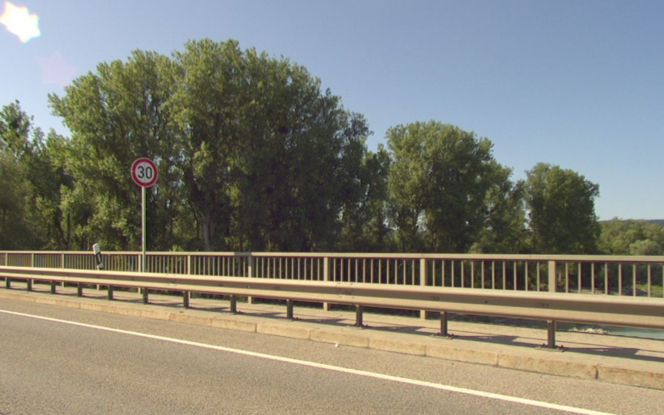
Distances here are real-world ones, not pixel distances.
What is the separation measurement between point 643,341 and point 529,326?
4.66ft

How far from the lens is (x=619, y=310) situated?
598cm

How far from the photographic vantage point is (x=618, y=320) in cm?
593

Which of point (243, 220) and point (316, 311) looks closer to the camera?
point (316, 311)

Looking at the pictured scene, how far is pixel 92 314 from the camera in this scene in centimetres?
1123

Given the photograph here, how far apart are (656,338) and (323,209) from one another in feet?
234

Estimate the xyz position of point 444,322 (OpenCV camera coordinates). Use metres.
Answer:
(1.43, 1.45, 7.41)

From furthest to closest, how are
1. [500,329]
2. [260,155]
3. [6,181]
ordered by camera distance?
[260,155]
[6,181]
[500,329]

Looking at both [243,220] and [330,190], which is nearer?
[243,220]

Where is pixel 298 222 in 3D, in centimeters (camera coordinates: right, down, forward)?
(-456, 189, 7616)

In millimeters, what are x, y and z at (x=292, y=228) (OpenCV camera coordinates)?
(-5465, 2792, 75649)

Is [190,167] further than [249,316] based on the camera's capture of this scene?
Yes

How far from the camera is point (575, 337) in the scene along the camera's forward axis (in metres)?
7.15

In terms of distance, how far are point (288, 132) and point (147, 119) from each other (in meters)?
19.6

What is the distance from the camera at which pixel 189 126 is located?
6676 centimetres

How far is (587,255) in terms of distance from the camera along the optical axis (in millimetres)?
7505

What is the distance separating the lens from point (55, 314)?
11.4 m

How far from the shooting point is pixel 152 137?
254 ft

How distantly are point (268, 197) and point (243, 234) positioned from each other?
812 cm

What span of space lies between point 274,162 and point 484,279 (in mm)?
67008

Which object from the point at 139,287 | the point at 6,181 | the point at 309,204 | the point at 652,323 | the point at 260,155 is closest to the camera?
the point at 652,323

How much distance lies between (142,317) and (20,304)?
5.15 meters

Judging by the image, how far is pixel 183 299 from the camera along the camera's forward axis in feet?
34.7
